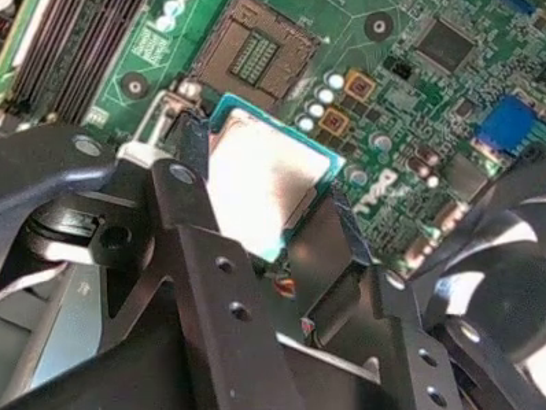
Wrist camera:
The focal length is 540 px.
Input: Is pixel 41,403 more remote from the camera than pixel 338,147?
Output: No
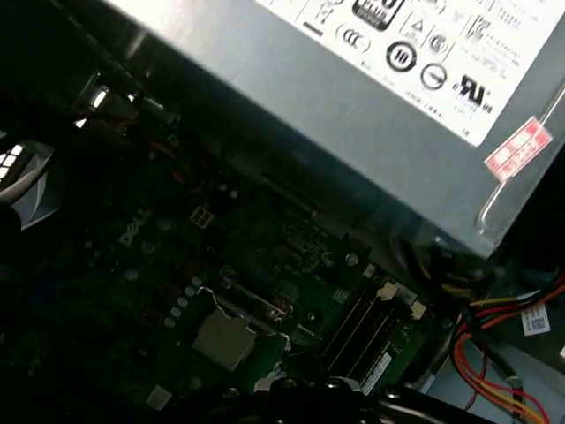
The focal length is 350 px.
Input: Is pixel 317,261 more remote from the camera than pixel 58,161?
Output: Yes
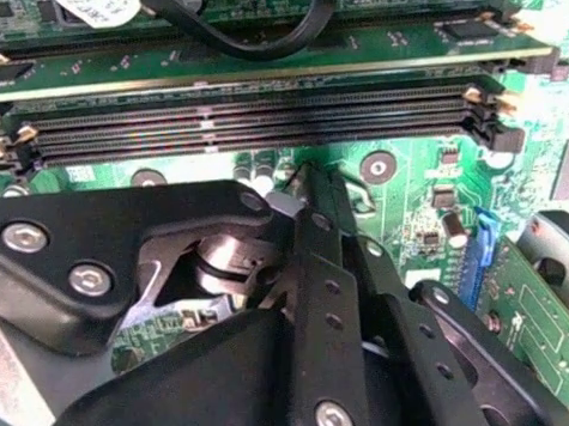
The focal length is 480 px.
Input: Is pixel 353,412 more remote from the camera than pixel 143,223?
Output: No
